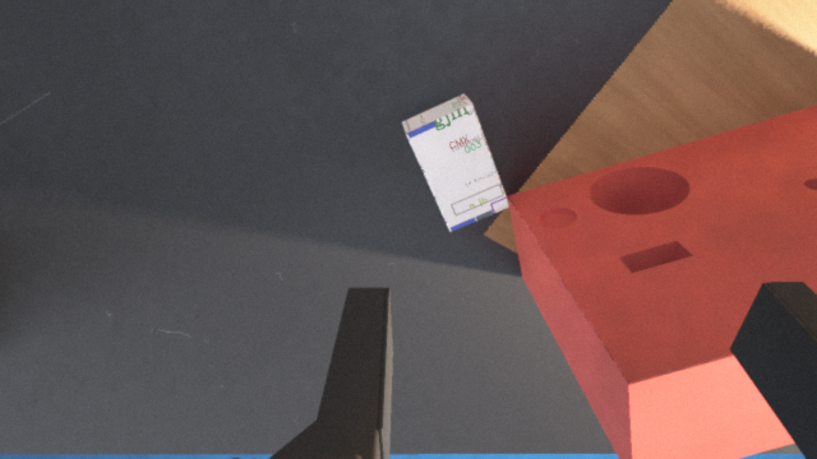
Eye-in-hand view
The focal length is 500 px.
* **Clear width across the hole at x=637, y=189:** 4.8 cm
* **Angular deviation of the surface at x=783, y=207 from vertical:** 0 deg
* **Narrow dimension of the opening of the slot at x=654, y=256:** 1.2 cm
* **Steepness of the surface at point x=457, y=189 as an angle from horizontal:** 0 deg
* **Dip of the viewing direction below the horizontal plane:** 59 deg
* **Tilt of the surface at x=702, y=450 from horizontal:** 0 deg
